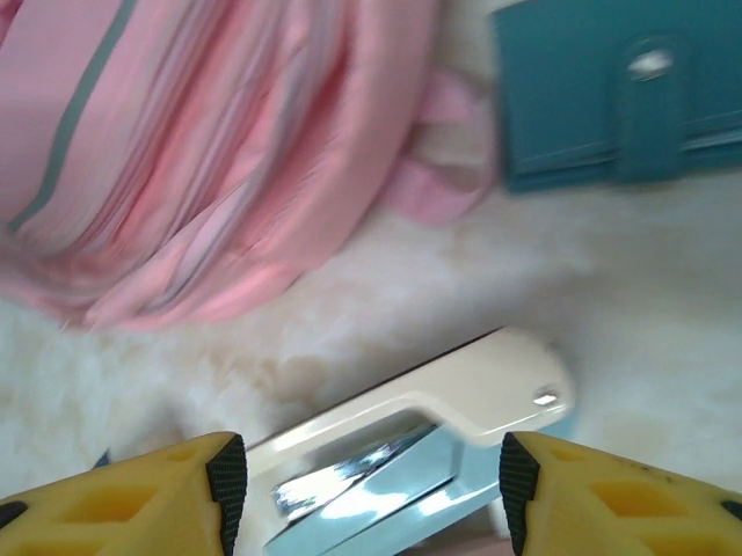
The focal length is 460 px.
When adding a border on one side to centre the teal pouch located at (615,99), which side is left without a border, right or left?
Left.

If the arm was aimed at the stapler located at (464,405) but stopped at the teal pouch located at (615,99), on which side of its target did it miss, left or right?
Right.

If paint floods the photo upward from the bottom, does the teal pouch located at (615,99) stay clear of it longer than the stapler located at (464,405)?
Yes.

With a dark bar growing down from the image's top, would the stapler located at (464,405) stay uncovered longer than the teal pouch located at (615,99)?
Yes.

